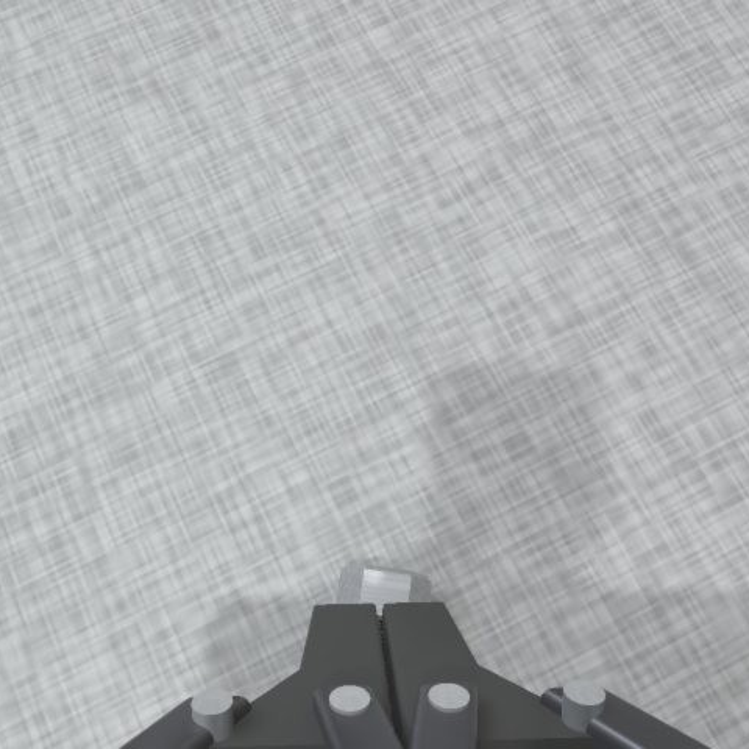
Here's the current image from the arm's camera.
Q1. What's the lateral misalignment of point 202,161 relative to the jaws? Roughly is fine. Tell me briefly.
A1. Just about 38 millimetres left.

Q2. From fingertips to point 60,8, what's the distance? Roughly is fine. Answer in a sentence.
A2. The fingertips are 228 millimetres from point 60,8.

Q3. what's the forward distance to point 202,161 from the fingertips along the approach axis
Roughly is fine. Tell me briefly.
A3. Around 154 millimetres to go.

